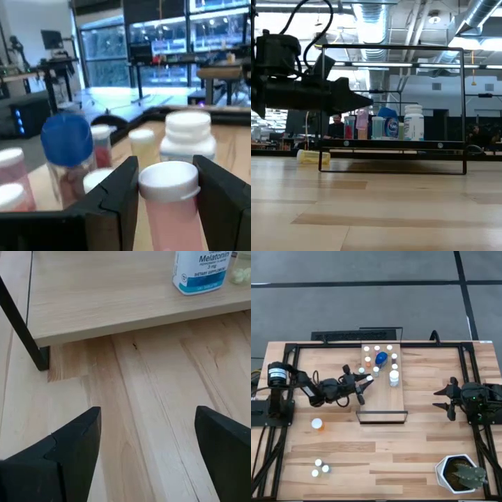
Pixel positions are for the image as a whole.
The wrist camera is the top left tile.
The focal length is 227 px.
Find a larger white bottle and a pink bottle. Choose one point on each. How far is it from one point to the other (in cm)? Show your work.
Larger white bottle: pixel (188, 137), depth ~ 18.8 cm
Pink bottle: pixel (170, 206), depth ~ 9.2 cm
Difference in the image plane ~ 3.6 cm
Depth difference = 18.8 - 9.2 = 9.6 cm
Straight-line distance = sqrt(difference in the image plane**2 + depth difference**2) = sqrt(3.6**2 + 9.6**2) = 10.3 cm
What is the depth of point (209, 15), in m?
3.48
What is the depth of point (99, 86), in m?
4.86
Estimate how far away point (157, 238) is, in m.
0.10
